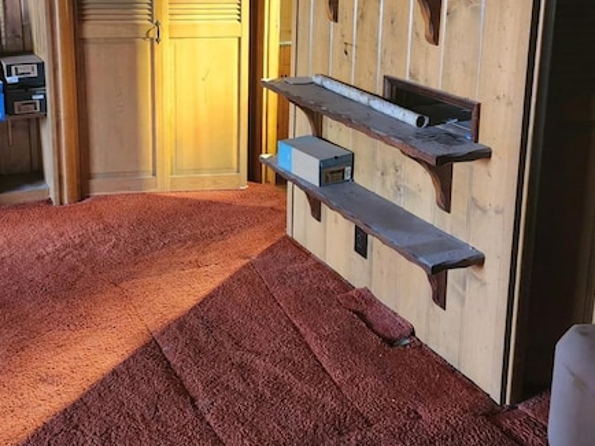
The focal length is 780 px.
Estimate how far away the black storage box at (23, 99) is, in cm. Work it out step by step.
Opposite edges: (4, 101), (47, 101)
Actual size: about 21.5 cm
Size in pixels = 47 - 4 = 43 px
Distance = focal length * actual size / size in pixels = 780 * 21.5 / 43 = 390.0 cm
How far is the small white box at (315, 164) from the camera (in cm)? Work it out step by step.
Opposite edges: (277, 145), (353, 175)
Actual size: about 32.3 cm
Size in pixels = sqrt((353 - 277)^2 + (175 - 145)^2) = 82 px
Distance = focal length * actual size / size in pixels = 780 * 32.3 / 82 = 307.2 cm
